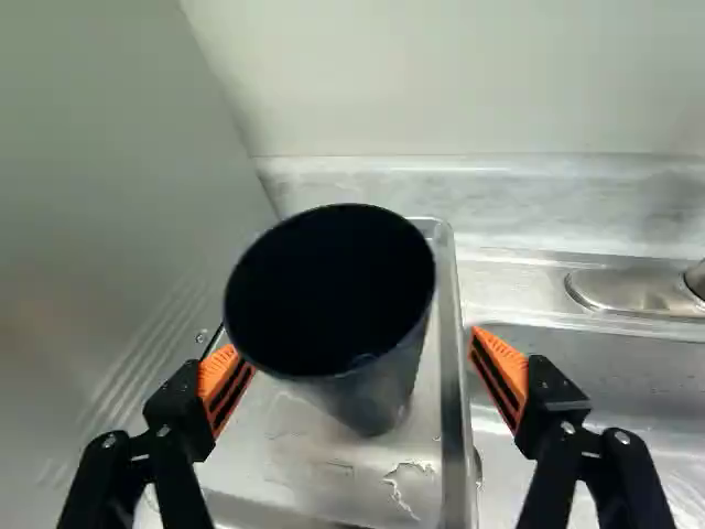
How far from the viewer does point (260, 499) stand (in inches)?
7.69

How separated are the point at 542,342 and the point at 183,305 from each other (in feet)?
1.176

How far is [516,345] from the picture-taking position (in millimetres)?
298

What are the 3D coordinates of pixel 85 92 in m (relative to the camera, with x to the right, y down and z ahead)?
(-0.162, -0.107, 0.147)

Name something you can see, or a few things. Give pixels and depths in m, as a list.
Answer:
- tray (451, 352): 0.241 m
- sink (617, 385): 0.312 m
- cup (335, 299): 0.176 m

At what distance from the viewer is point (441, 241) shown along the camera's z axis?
0.331 m

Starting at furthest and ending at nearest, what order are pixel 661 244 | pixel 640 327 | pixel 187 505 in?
pixel 661 244 → pixel 640 327 → pixel 187 505

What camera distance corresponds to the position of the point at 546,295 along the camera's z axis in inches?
11.25

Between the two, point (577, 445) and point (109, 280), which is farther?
point (109, 280)

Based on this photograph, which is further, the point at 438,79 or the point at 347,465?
the point at 438,79

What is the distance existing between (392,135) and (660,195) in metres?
0.295

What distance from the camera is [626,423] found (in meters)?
0.349

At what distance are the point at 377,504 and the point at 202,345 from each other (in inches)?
7.89

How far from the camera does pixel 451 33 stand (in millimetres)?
232

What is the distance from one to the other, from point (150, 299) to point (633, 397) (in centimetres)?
53.2

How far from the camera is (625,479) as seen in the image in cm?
8.5

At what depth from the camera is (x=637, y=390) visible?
0.311 metres

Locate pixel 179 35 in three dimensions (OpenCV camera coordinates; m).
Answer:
(-0.144, -0.188, 0.200)
